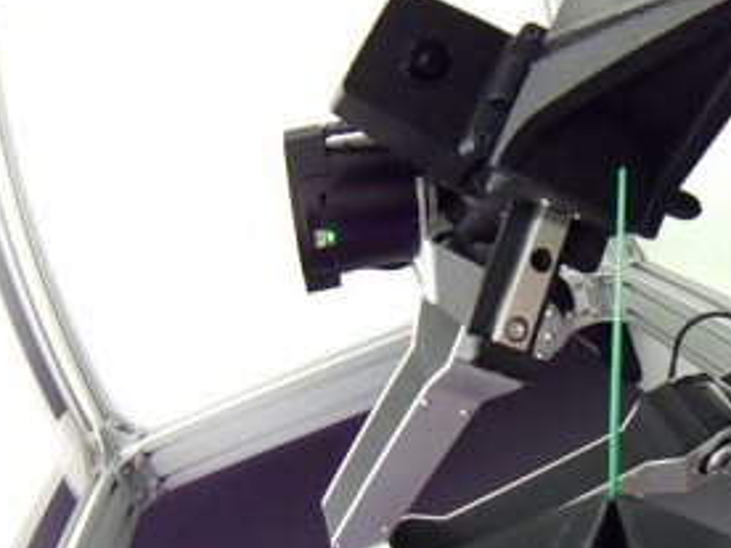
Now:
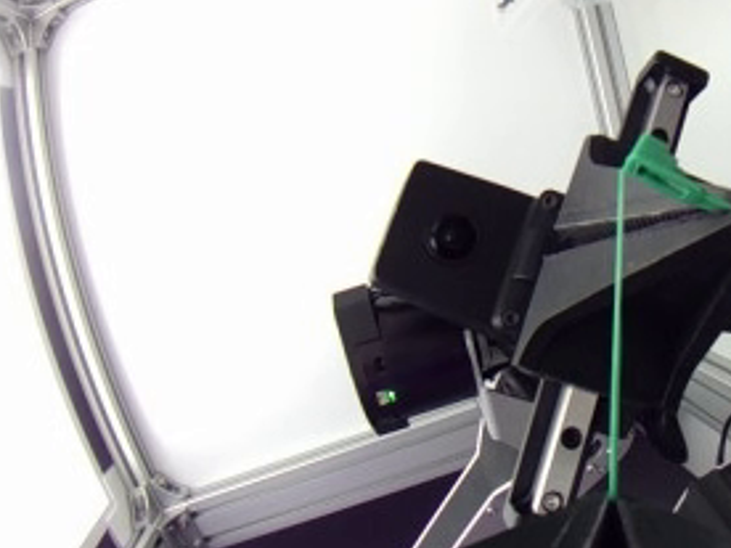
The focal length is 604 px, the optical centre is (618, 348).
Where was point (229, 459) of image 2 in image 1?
[176, 396]
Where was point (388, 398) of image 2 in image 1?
moved
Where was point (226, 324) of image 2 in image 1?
[173, 256]
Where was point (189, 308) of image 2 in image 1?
[136, 243]
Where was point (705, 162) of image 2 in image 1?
hidden
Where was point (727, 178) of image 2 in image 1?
hidden
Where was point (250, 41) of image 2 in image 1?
out of view
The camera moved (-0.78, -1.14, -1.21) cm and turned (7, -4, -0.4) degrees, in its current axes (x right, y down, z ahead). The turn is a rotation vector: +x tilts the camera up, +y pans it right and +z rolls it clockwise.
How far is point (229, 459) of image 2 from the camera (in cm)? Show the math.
Match in image 1: (176, 396)
Lens distortion: too large to triangulate
Depth by eye ≈ 66.8 cm
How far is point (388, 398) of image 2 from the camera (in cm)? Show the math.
Match in image 1: it moved, so can't triangulate
Depth by eye ≈ 23.9 cm
